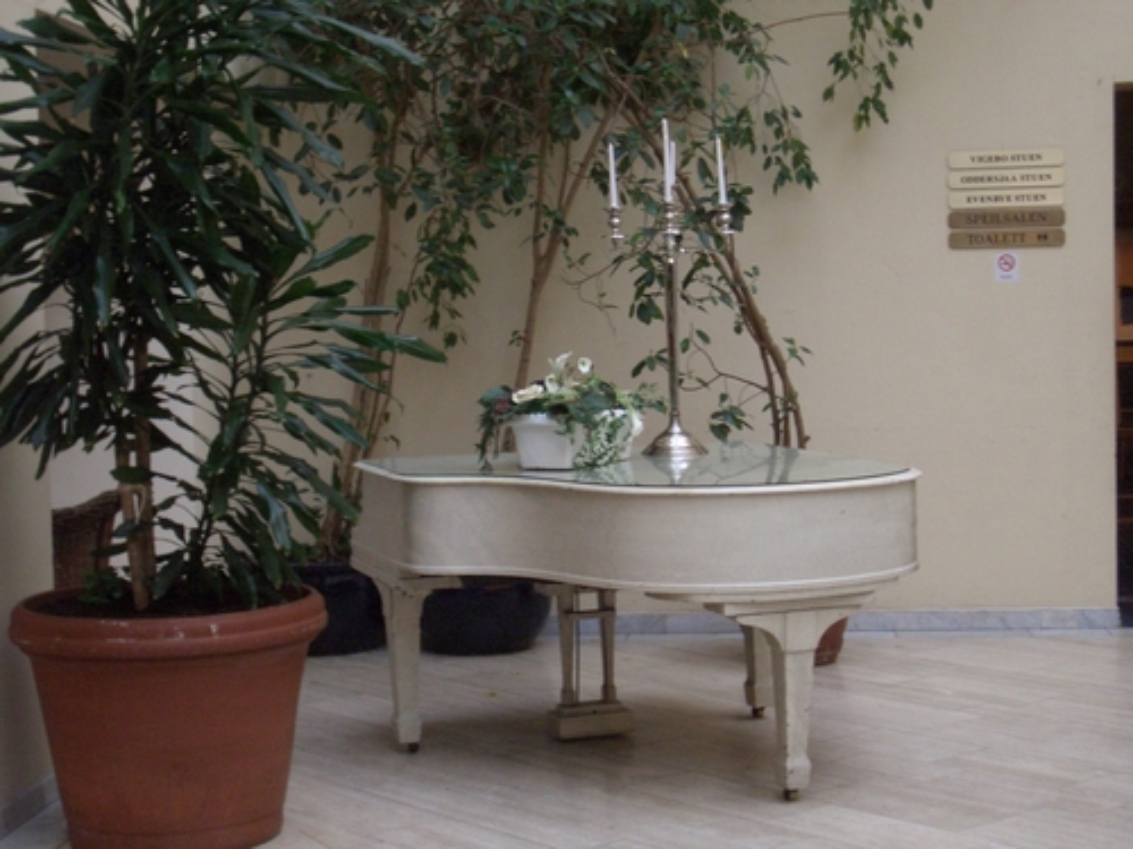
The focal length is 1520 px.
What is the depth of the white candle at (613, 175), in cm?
423.0
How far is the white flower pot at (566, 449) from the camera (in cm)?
375.8
